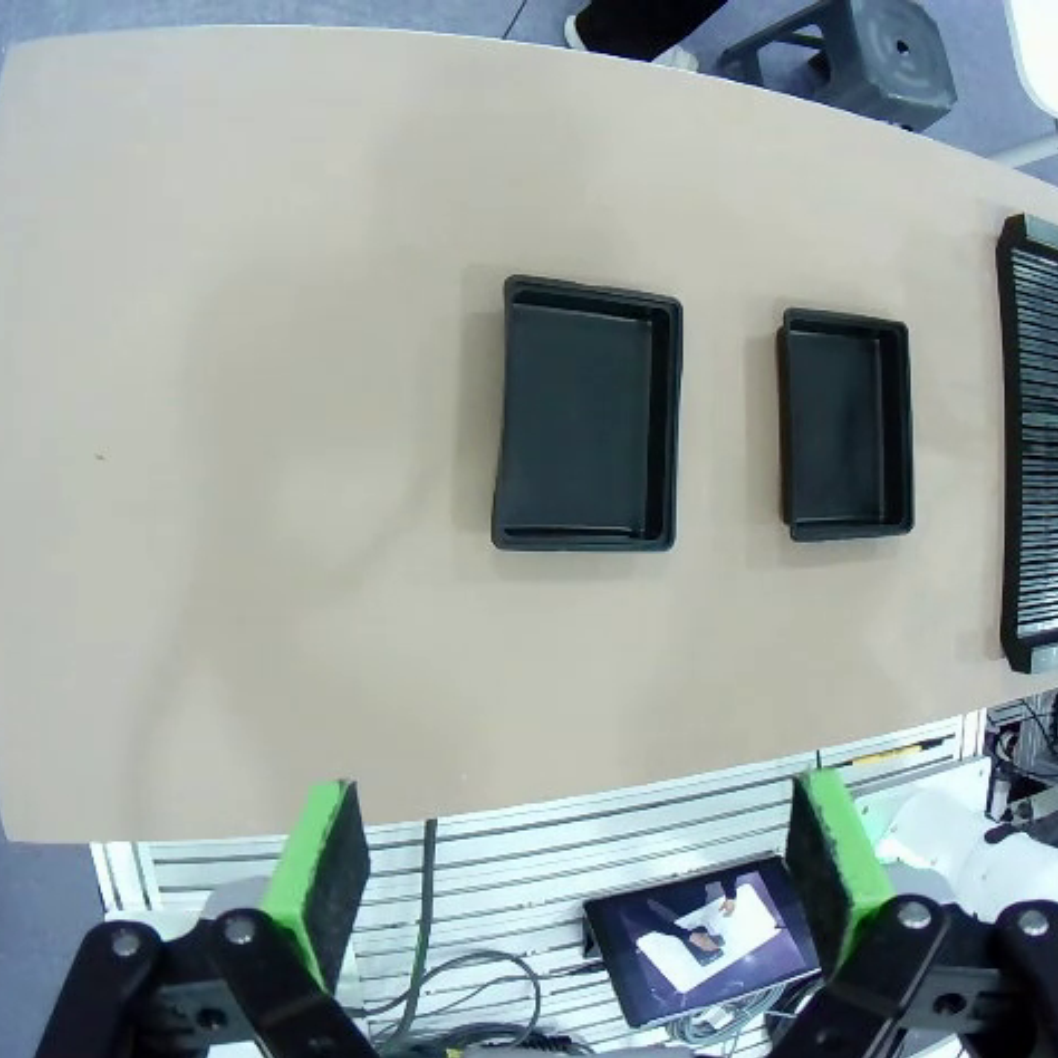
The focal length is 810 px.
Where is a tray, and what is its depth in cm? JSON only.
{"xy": [592, 351], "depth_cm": 58.8}
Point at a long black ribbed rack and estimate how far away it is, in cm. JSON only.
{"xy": [1050, 266], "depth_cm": 74.1}
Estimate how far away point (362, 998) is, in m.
0.690
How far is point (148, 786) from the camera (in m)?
0.499
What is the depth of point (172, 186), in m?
0.470
